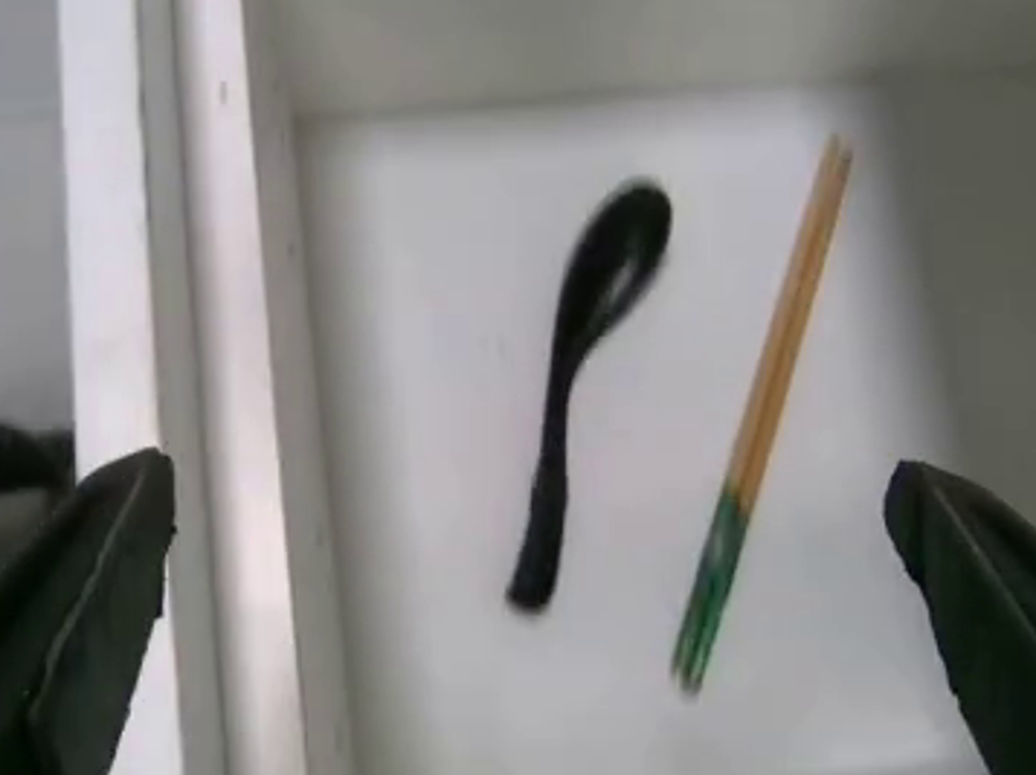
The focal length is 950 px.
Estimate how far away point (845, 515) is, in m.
0.33
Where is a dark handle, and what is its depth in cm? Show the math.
Location: (538, 567)
Edge pixels: (526, 611), (561, 461)
Size in pixels = √((561 - 526)² + (611 - 461)²) = 154 px
Physical size ≈ 5.4 cm
Depth = focal length · physical size / size in pixels = 950 · 5.4 / 154 = 33.3 cm
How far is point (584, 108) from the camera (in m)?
0.37
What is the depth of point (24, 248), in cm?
87.8
